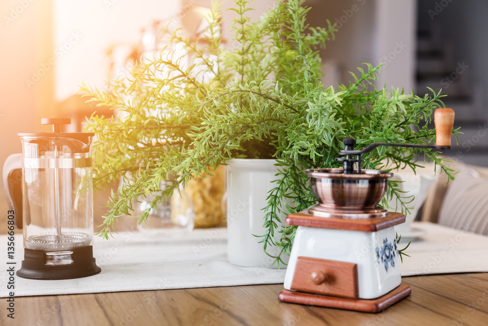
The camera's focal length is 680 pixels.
Question: How far apart are the manual coffee grinder seen at [350, 234] and the wooden drawer seen at [326, 277] in real space, point to point, in cm? Leave out the unit.
Answer: 5.5

Question: Based on this photo, what's the distance between the white ceramic planter seen at [249, 210] and the wooden grinder base seen at [347, 302], in cm? Leave out the unit.
Answer: 21.8

Question: Which has more distance from the camera: the wooden grinder base seen at [347, 302] or the white ceramic planter?
Answer: white ceramic planter

